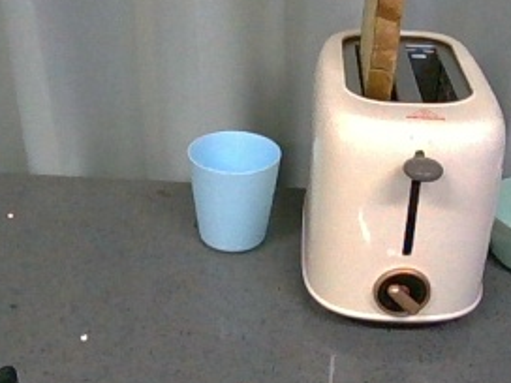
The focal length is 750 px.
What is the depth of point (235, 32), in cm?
67.5
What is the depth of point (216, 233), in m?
0.64
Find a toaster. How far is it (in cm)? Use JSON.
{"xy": [401, 203], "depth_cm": 49.5}
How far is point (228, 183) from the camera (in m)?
0.60
